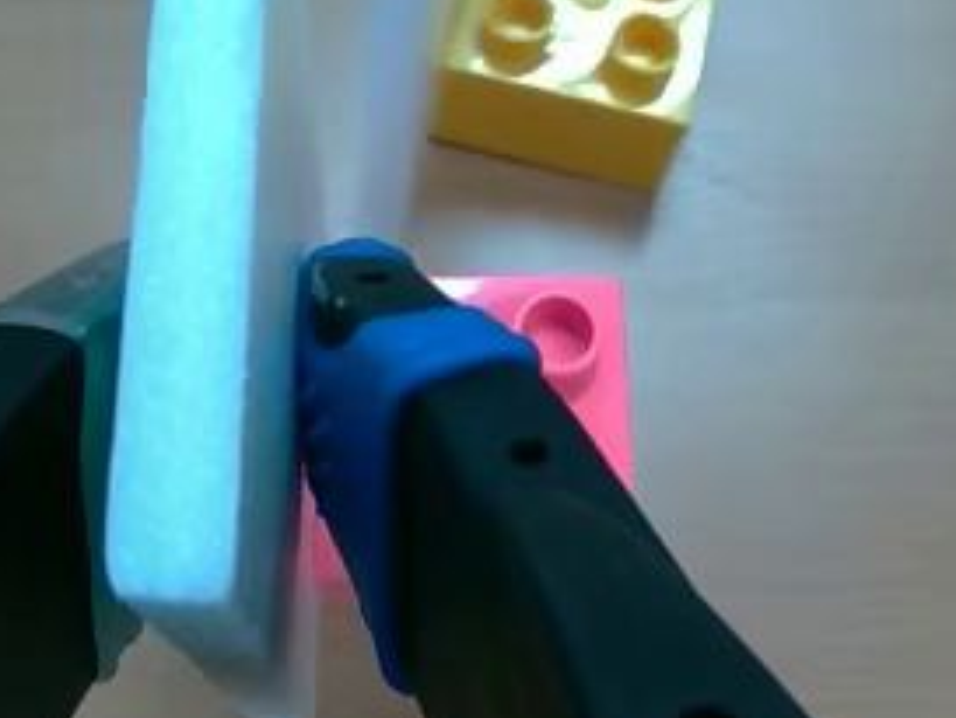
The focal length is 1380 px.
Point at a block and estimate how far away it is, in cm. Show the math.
Location: (586, 1)
Opposite edges: (457, 0), (702, 61)
Size in pixels = sqrt((702 - 457)^2 + (61 - 0)^2) = 252 px
Real size ≈ 3.3 cm
Distance from the camera = focal length * real size / size in pixels = 1380 * 3.3 / 252 = 18.1 cm
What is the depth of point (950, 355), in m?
0.187
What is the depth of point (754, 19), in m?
0.208
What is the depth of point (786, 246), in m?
0.193
